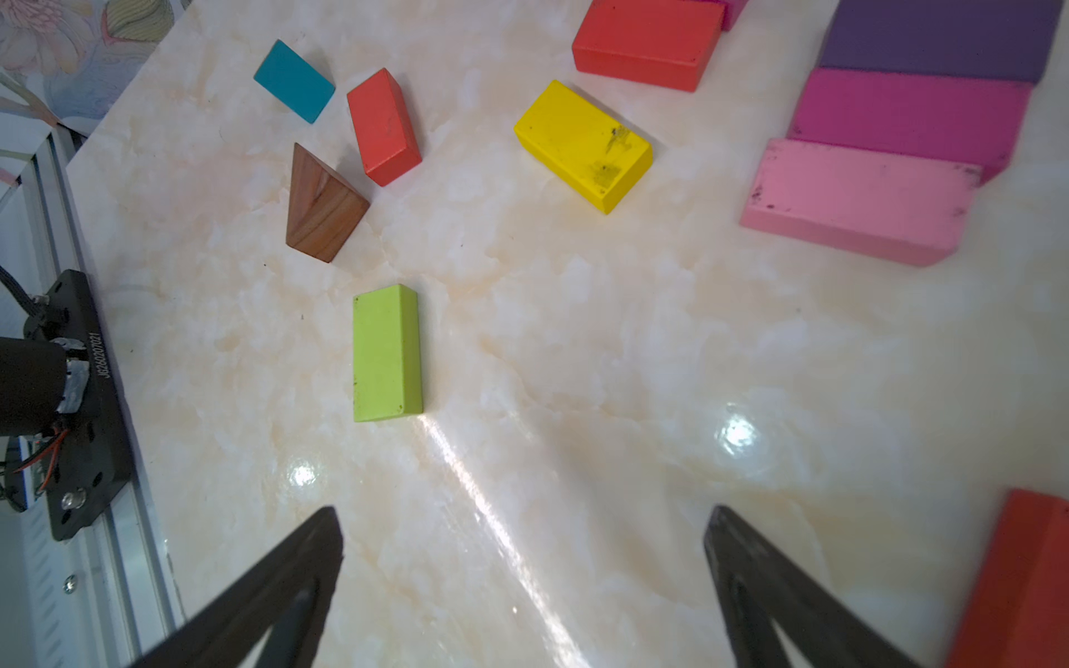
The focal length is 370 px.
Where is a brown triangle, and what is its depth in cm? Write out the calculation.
Pixel: (328, 207)
Edge pixels: (286, 241), (334, 171)
Size in the image = sqrt((334 - 286)^2 + (241 - 171)^2) = 85 px
True size ≈ 4.3 cm
Distance = focal length * true size / size in the image = 370 * 4.3 / 85 = 18.7 cm
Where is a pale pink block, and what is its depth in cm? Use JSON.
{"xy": [881, 205], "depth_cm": 12.6}
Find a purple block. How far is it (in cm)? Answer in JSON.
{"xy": [944, 38], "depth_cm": 12.8}
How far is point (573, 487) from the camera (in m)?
0.153
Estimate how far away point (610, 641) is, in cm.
13.9
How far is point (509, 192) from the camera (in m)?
0.193
